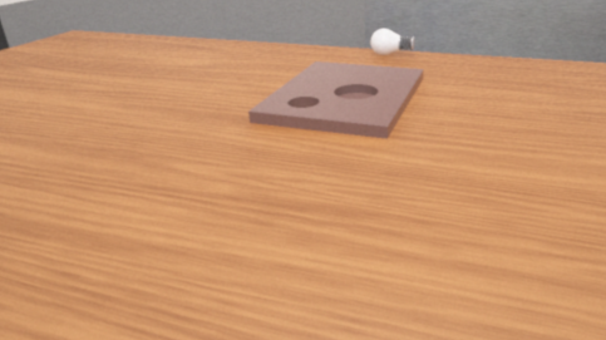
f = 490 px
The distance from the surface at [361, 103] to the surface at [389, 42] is 15.1 cm.
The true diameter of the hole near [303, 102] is 2.3 cm.
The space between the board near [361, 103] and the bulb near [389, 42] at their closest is 5.5 cm.
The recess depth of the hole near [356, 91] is 0.7 cm.
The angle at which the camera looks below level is 29°.
